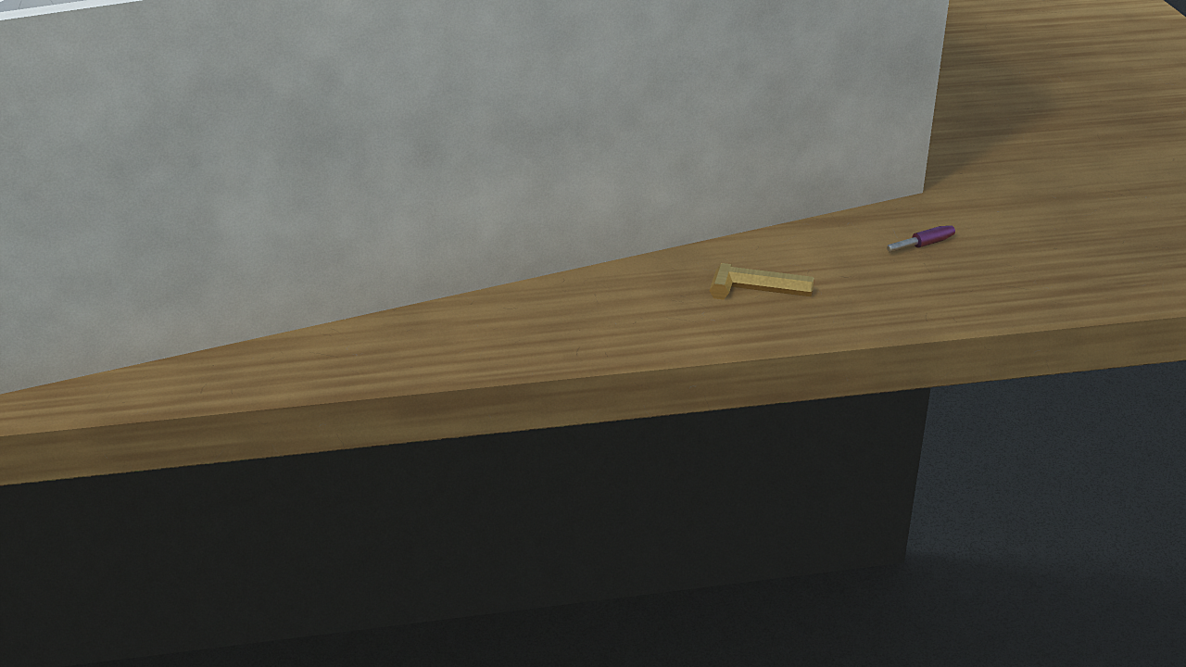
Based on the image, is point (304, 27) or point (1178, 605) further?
point (1178, 605)

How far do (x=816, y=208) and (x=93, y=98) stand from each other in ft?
1.234

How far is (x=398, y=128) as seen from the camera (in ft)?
2.285

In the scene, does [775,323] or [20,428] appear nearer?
[20,428]

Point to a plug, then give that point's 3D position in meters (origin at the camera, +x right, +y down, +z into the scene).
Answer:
[924, 238], at (0.170, -0.049, 0.791)

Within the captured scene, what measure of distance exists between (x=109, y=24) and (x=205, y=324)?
15.0 cm

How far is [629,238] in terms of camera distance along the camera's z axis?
78.1 centimetres

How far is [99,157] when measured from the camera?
64.7cm

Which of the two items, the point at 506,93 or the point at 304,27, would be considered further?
the point at 506,93

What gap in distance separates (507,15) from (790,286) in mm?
191

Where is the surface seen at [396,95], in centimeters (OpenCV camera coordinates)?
(-8.8, -10.6, 68.8)

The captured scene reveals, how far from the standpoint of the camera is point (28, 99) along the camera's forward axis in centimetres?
62.3

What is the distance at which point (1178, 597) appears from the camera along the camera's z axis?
1.723 metres

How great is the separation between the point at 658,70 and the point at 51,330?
0.992 feet

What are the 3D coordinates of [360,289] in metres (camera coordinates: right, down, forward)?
(-0.110, -0.021, 0.732)

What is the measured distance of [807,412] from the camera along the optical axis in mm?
1623

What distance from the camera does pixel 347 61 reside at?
26.37 inches

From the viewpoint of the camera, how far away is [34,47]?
61.3cm
